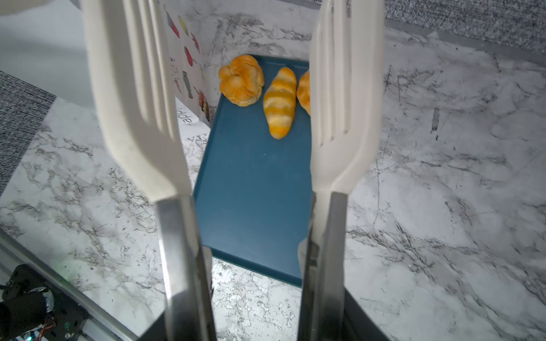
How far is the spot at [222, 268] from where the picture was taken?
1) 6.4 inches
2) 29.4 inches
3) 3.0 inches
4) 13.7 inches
4
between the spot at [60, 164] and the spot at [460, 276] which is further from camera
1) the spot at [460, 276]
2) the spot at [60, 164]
2
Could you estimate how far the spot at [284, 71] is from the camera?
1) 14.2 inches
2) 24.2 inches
1
